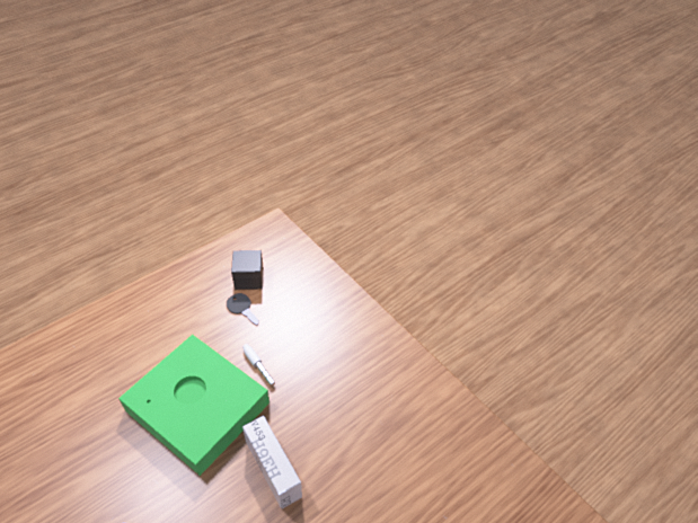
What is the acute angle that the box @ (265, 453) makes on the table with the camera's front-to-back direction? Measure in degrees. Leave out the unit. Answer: 33
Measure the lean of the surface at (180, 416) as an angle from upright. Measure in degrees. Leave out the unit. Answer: 90
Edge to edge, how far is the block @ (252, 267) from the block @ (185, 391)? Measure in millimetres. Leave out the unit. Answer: 84
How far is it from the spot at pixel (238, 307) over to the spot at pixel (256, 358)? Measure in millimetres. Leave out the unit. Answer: 77
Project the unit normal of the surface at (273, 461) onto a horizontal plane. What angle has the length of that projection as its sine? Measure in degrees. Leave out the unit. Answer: 0
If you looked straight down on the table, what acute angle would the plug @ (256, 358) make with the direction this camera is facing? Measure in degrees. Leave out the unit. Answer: 38
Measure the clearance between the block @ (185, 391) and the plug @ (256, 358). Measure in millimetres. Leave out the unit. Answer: 12
